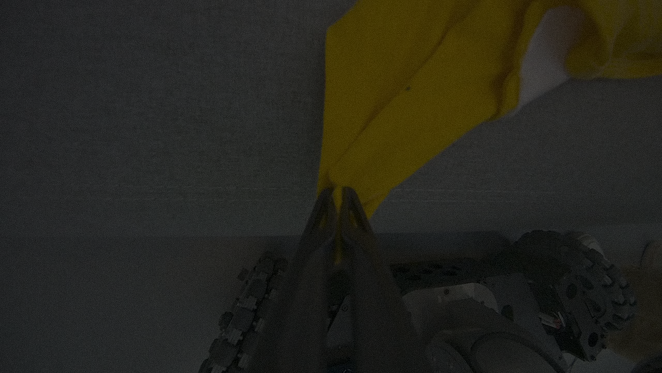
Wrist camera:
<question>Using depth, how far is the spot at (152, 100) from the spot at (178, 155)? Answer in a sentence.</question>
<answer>The 3D distance between the spot at (152, 100) and the spot at (178, 155) comes to 2.7 cm.</answer>
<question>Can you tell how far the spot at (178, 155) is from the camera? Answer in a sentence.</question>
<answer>Along the camera's viewing axis, the spot at (178, 155) is 12.2 cm out.</answer>
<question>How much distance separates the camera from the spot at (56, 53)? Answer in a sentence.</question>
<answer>Along the camera's viewing axis, the spot at (56, 53) is 9.7 cm out.</answer>
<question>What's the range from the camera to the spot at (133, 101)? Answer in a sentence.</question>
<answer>In camera coordinates, the spot at (133, 101) has a depth of 11.0 cm.</answer>
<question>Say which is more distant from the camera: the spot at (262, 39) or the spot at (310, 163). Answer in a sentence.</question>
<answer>Checking the spot at (262, 39) against the spot at (310, 163), the farther from the camera turns out to be the spot at (310, 163).</answer>
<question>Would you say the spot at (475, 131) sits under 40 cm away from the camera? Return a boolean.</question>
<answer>true</answer>
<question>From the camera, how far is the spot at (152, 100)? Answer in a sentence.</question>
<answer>The camera depth at the spot at (152, 100) is 11.2 cm.</answer>
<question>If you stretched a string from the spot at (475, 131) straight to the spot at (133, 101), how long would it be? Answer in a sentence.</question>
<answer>The real-world distance between the spot at (475, 131) and the spot at (133, 101) is approximately 17.7 cm.</answer>
